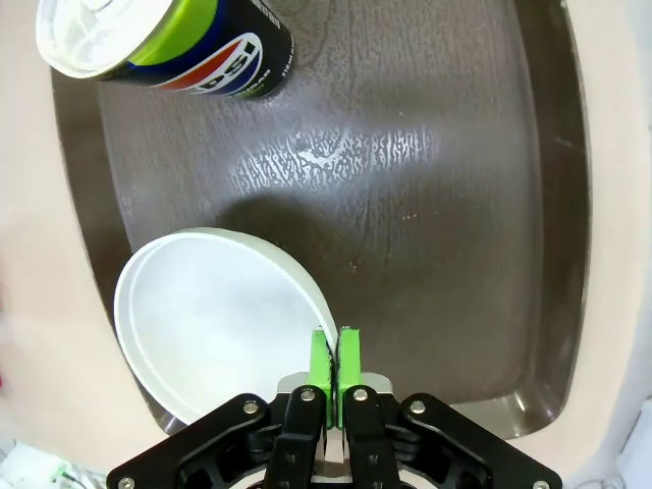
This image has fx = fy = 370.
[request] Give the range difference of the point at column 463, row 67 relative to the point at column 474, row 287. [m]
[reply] Around -0.037 m
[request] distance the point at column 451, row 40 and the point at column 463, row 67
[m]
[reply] Around 0.015 m
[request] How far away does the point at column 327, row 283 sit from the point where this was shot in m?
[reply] Around 0.208 m
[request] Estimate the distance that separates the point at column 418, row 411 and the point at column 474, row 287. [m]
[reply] Around 0.122 m
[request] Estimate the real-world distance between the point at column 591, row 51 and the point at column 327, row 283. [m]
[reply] Around 0.204 m
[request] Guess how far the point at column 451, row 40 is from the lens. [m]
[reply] Around 0.157 m
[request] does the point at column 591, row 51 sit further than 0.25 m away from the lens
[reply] No
